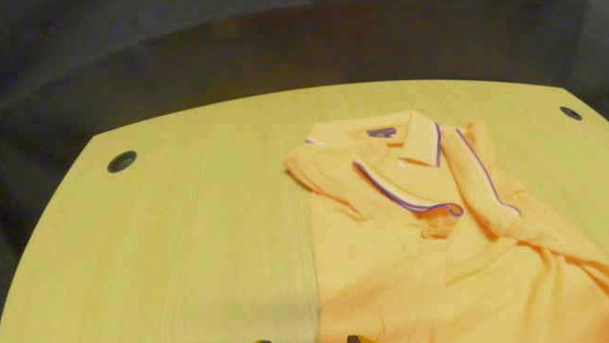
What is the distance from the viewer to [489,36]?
50.3cm

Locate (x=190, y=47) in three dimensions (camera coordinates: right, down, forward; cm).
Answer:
(-20.4, -26.4, 47.9)

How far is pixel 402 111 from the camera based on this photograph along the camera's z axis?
48.3cm

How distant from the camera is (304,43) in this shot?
0.507 metres

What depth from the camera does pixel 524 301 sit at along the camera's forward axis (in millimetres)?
183

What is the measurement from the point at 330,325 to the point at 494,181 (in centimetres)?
24.6

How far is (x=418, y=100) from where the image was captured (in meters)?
0.513

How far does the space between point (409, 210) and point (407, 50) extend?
42.2 cm

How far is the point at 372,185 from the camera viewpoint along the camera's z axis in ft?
1.017

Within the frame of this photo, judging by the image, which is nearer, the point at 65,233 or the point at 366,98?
the point at 65,233

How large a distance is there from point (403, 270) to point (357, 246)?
0.159 ft

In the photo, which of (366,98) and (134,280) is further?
(366,98)

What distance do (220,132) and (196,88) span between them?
150 mm

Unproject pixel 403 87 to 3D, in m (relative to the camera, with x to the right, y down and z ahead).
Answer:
(0.194, -0.195, 0.559)

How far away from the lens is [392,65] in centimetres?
55.6

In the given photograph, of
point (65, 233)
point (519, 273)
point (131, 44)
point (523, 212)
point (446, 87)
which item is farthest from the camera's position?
point (446, 87)

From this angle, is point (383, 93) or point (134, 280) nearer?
point (134, 280)

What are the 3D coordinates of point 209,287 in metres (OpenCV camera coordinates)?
(-0.086, 0.115, 0.240)

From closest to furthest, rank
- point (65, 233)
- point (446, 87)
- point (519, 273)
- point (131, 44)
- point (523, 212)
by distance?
1. point (519, 273)
2. point (523, 212)
3. point (65, 233)
4. point (131, 44)
5. point (446, 87)

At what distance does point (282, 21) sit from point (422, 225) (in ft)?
1.454

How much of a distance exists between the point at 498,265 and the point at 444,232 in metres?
0.066

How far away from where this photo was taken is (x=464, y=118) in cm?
45.1

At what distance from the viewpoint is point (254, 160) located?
39.9cm
